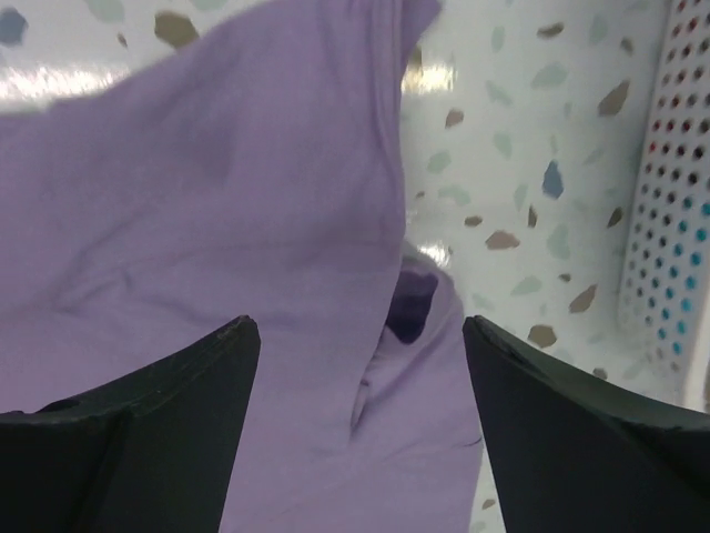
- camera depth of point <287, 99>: 216 mm
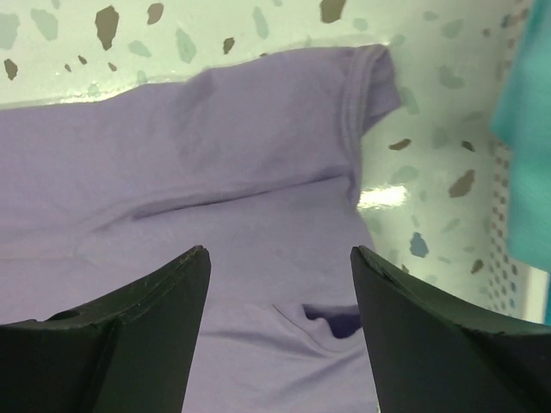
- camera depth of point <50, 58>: 218 mm
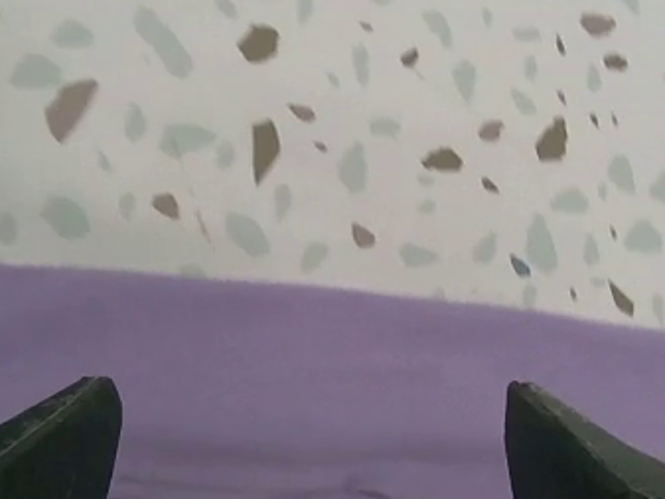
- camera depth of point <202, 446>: 276 mm
